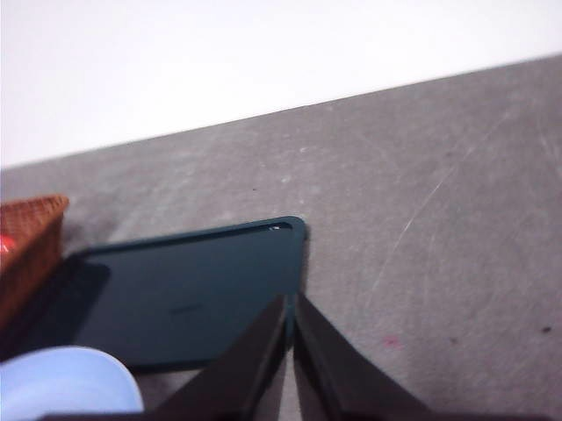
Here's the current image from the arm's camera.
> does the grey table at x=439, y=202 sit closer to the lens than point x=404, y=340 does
no
